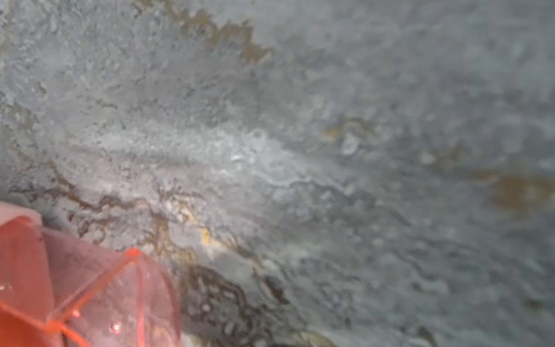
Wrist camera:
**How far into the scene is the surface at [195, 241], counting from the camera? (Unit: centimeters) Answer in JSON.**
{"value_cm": 9.9}

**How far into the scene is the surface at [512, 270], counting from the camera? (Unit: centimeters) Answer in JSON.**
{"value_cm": 8.1}

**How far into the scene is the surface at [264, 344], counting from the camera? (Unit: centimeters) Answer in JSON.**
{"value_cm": 10.0}

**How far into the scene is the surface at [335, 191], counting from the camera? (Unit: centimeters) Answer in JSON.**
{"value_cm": 8.6}

